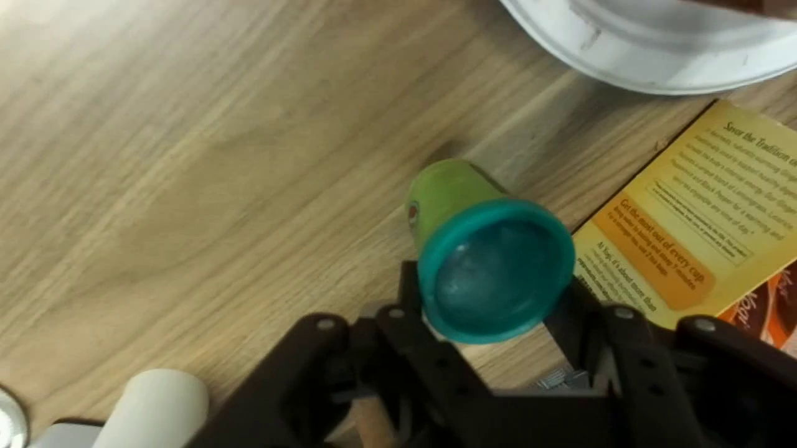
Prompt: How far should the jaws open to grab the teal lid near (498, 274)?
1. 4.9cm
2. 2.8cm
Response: 1

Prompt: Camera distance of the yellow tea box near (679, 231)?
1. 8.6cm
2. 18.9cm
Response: 2

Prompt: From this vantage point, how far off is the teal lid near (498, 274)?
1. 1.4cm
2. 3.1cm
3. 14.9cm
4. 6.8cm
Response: 3

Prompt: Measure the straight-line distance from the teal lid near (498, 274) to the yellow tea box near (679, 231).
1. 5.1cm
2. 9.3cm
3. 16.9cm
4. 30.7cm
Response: 2

